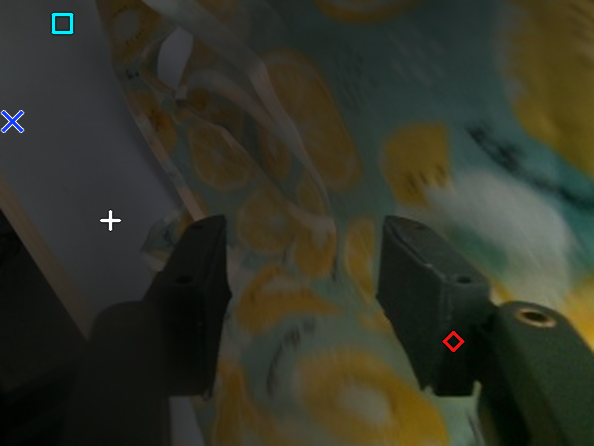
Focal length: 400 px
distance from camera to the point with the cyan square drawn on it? approx. 30.7 cm
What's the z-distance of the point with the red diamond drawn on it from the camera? approx. 7.6 cm
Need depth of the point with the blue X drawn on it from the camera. approx. 30.3 cm
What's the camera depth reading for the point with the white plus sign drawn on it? approx. 31.1 cm
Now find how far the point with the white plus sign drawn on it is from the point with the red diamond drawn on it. approx. 29.5 cm
